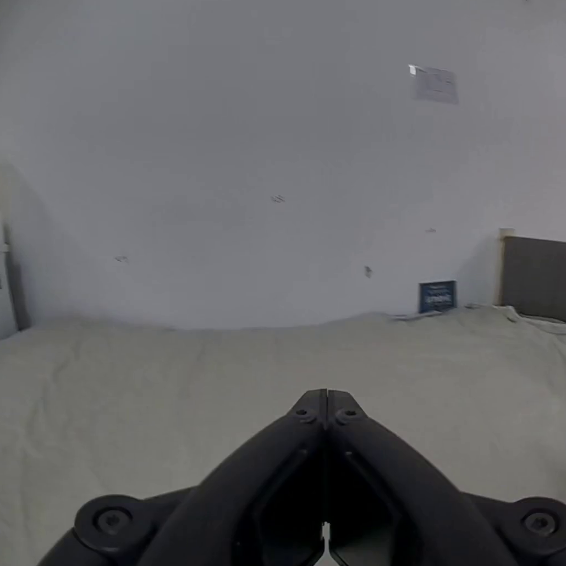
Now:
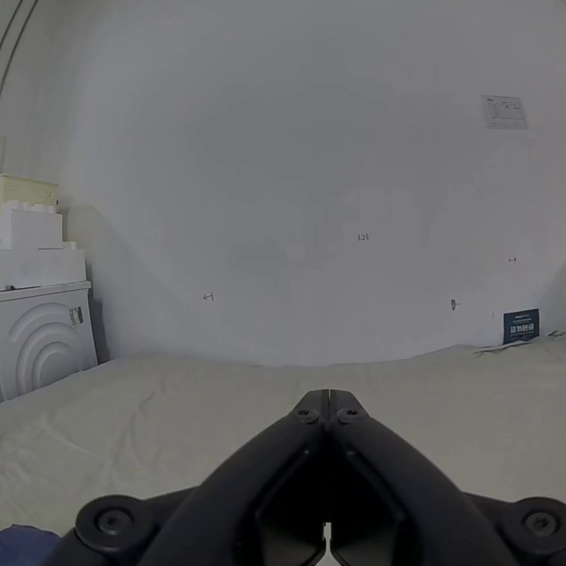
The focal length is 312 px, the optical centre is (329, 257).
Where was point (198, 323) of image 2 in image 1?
[112, 286]
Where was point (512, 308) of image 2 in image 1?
[428, 279]
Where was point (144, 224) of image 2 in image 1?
[61, 182]
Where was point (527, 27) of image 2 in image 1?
[475, 6]
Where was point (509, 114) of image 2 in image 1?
[442, 88]
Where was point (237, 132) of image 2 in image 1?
[159, 87]
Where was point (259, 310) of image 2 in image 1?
[172, 272]
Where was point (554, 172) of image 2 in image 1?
[482, 150]
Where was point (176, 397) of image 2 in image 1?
[88, 363]
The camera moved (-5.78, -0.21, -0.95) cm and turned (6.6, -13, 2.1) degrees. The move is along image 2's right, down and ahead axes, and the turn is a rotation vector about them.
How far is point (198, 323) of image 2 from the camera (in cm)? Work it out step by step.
Match in image 1: (112, 286)
Lens distortion: too large to triangulate
Estimated depth ≈ 121.7 cm
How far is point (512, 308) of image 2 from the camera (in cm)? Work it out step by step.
Match in image 1: (428, 279)
Lens distortion: too large to triangulate
Estimated depth ≈ 112.0 cm
